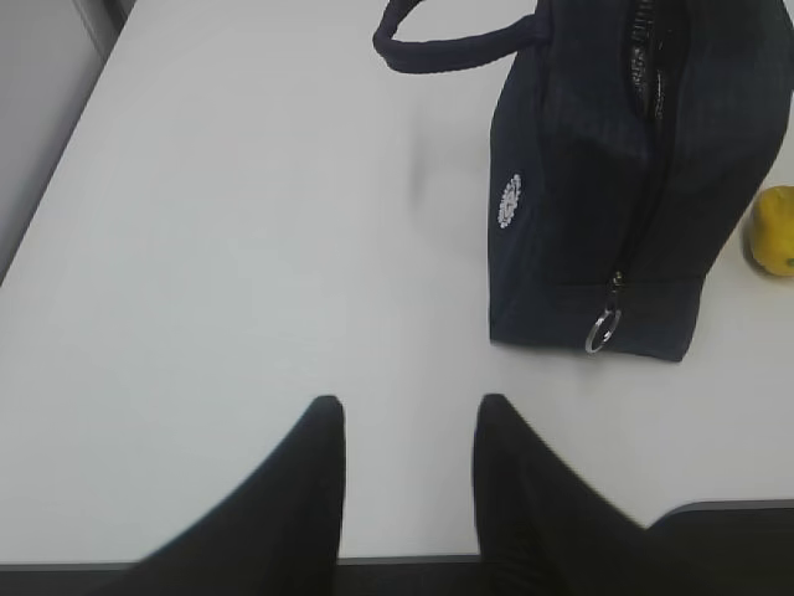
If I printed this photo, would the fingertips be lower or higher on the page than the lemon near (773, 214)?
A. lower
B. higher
A
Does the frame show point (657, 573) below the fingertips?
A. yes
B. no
A
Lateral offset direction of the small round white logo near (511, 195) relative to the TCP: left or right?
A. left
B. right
B
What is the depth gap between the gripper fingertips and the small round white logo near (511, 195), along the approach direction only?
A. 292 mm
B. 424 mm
A
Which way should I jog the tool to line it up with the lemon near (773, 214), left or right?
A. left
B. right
B
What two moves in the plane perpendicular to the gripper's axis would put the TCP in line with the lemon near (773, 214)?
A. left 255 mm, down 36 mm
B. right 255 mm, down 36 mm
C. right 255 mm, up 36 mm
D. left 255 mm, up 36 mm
B
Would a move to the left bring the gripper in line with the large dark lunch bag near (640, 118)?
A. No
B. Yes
A
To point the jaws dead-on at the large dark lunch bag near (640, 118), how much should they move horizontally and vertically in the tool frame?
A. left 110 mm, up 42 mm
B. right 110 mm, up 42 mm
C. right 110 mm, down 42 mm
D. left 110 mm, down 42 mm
B
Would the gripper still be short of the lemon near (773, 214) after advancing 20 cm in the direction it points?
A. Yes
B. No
A
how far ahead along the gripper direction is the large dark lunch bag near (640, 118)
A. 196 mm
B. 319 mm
A
